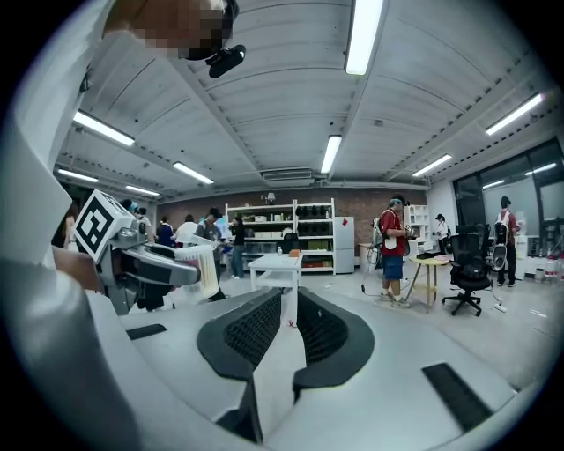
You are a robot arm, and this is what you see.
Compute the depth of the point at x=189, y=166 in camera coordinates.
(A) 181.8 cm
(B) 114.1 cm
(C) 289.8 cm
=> (C) 289.8 cm
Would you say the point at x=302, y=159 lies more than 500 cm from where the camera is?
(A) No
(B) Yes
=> (A) No
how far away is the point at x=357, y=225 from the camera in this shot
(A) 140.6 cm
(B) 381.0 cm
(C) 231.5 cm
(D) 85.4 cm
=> (B) 381.0 cm
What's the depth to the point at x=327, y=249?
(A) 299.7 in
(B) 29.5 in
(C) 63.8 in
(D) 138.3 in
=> (D) 138.3 in
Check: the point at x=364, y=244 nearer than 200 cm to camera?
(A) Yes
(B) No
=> (B) No
